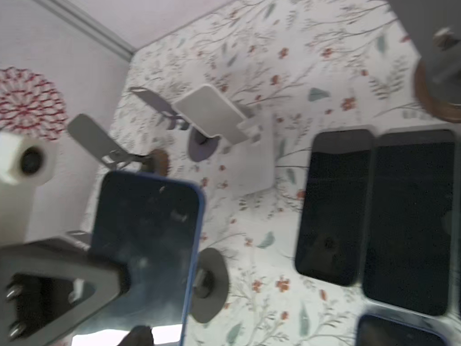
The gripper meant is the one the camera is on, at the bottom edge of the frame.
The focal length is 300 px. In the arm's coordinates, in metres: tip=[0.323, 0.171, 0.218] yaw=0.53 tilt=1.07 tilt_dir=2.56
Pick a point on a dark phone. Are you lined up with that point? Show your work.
Dark phone: pixel (330, 245)
Where the gripper would land if lowered straight down: (411, 329)
Offset right in the picture ≈ -0.061 m
Offset up in the picture ≈ 0.070 m
Picture right, in the arm's axes = (cos(yaw), sin(yaw)) = (cos(0.53), sin(0.53)) = (0.863, 0.506)
Picture up, in the arm's axes = (-sin(yaw), cos(yaw)) = (-0.506, 0.863)
Move = offset right × picture right + offset up × picture up = -0.061 × (0.863, 0.506) + 0.070 × (-0.506, 0.863) = (-0.088, 0.030) m
New position = tip + move = (0.323, 0.171) + (-0.088, 0.030) = (0.235, 0.201) m
Length of the move = √((-0.088)² + 0.030²) = 0.093 m
Lined up (within 0.02 m)? 0.093 ≥ 0.02, so no
